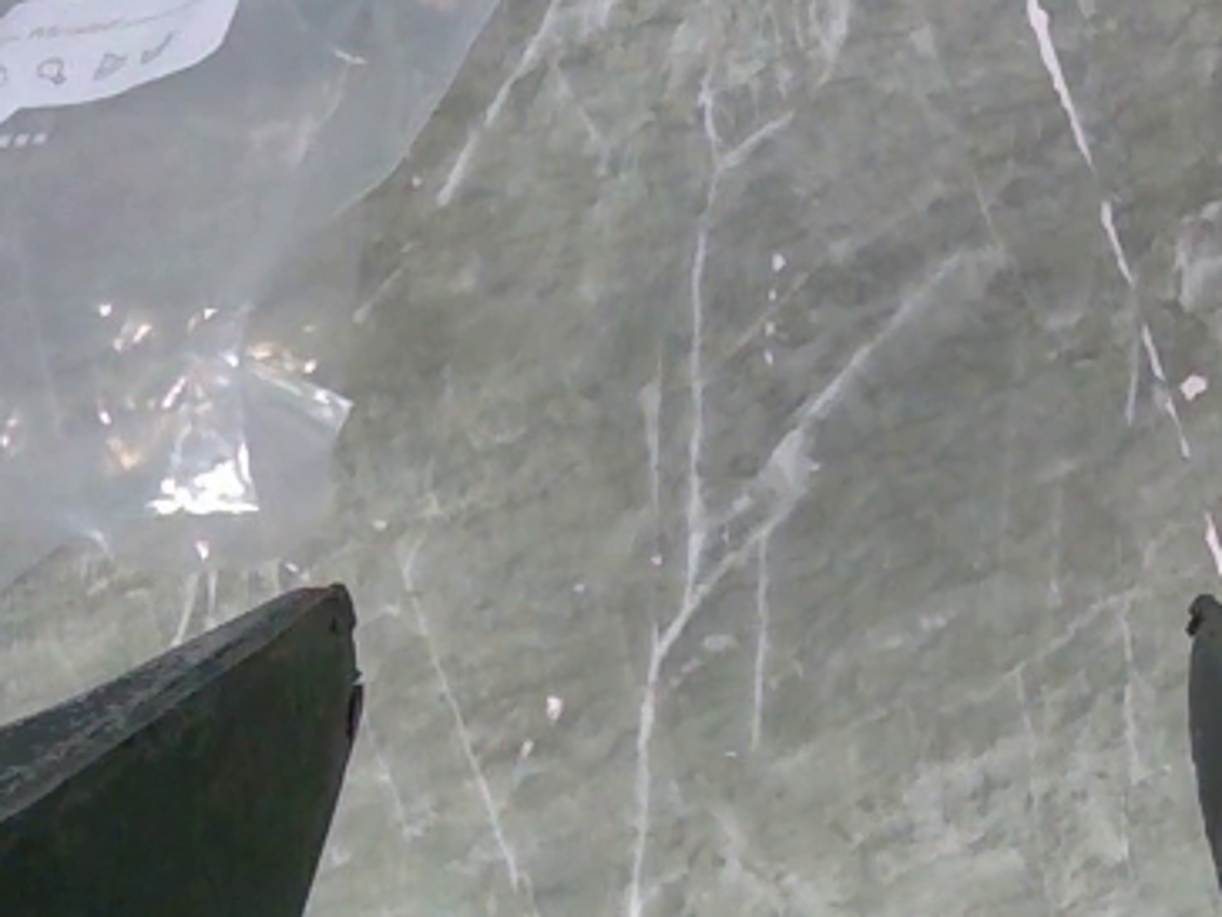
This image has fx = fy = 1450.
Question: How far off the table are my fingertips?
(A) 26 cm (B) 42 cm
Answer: A

